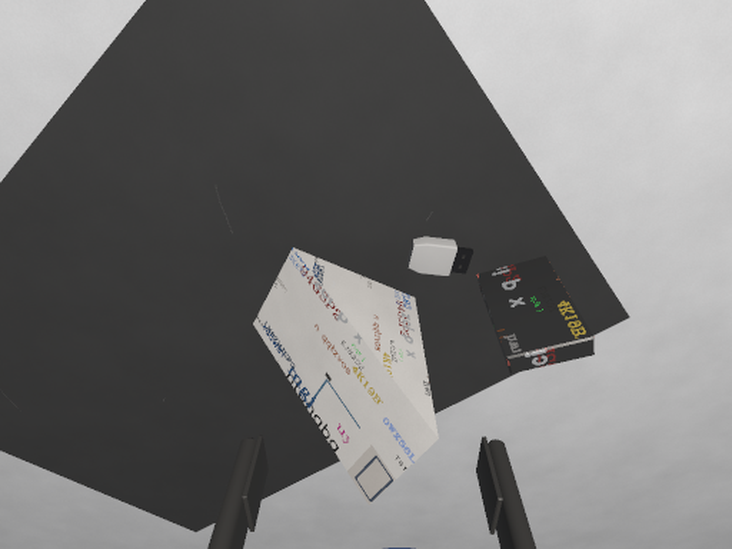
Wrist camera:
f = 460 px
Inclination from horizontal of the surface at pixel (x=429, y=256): 1°
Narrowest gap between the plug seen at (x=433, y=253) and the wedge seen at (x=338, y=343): 19 millimetres
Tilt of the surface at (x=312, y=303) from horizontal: 51°
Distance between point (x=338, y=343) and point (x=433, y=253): 64 millimetres
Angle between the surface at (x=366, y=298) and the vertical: 0°
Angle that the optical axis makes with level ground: 53°
